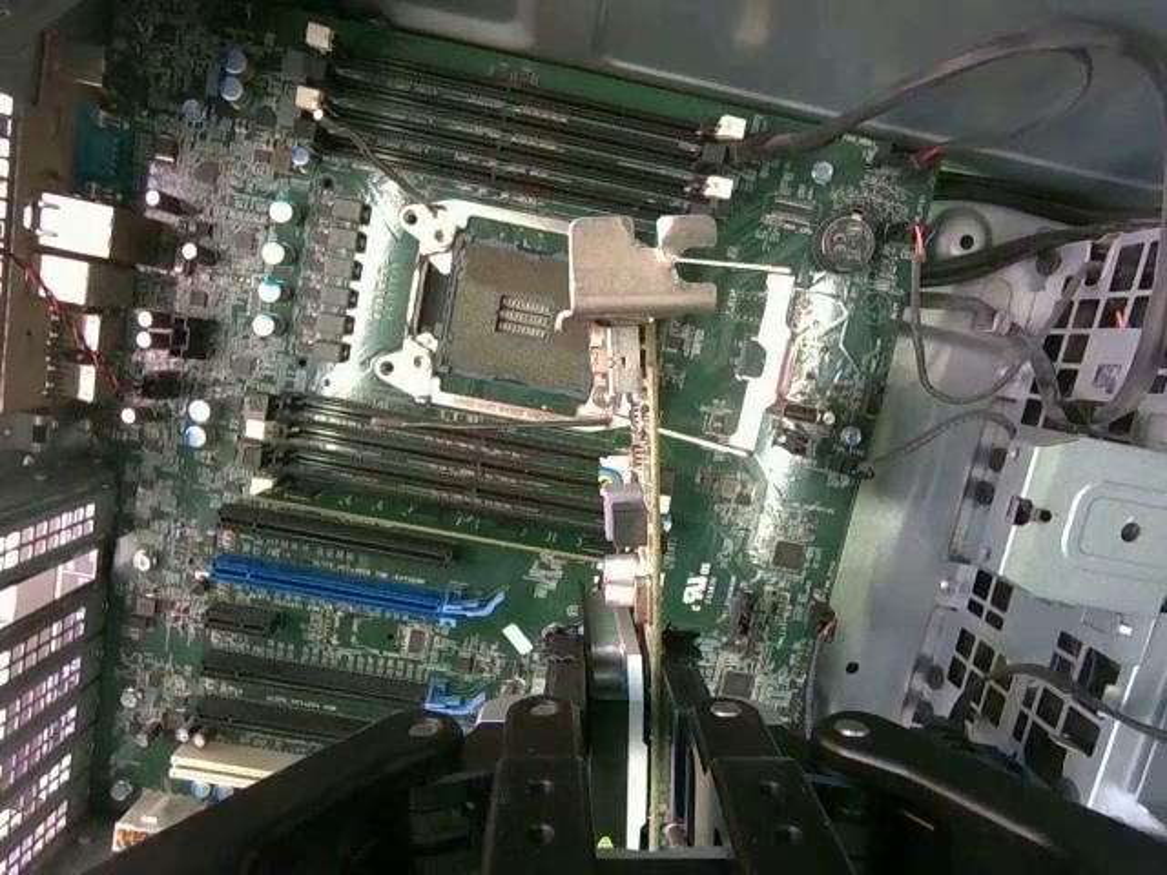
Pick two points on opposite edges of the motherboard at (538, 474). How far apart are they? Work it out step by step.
Physical size ≈ 27.5 cm
Edges: (131, 385), (843, 542)
Size in the image = √((843 − 131)² + (542 − 385)²) = 729 px
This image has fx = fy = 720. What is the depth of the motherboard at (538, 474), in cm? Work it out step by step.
Depth = focal length × physical size / size in the image = 720 × 27.5 / 729 = 27.2 cm
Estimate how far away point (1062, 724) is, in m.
0.24
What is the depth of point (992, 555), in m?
0.21
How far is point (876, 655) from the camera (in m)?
0.32
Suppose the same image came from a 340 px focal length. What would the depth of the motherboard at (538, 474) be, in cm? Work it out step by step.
Depth = focal length × physical size / size in the image = 340 × 27.5 / 729 = 12.8 cm
